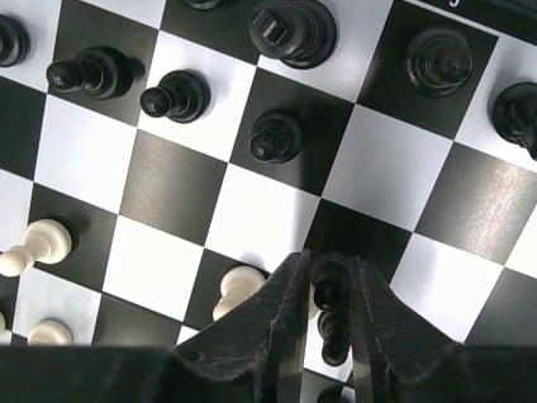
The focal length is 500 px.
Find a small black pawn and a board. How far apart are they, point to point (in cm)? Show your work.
Small black pawn: pixel (99, 74), depth ≈ 14.5 cm
Board: pixel (507, 247), depth ≈ 15.6 cm
Offset across the image ≈ 13.4 cm
Depth offset = 15.6 − 14.5 = 1.1 cm
Straight-line distance = √(offset across the image² + depth offset²) = √(13.4² + 1.1²) = 13.4 cm
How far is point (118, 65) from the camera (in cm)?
14.8
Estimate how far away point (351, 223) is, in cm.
15.9
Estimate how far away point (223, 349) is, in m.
0.078
